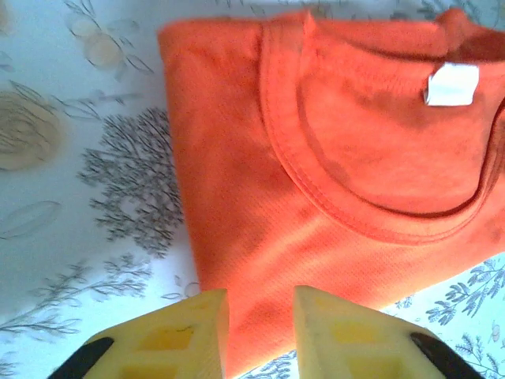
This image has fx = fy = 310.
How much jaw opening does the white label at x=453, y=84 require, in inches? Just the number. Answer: 0.7
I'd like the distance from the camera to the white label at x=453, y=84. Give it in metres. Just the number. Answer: 0.137
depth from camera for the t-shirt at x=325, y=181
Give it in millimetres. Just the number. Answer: 123
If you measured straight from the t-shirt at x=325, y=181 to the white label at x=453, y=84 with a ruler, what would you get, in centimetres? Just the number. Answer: 7.6
